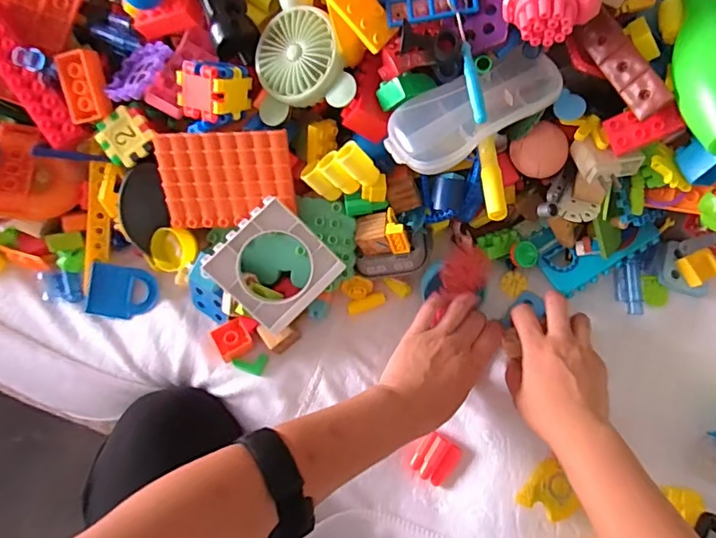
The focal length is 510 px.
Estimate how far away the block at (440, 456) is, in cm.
49.6
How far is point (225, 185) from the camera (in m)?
0.478
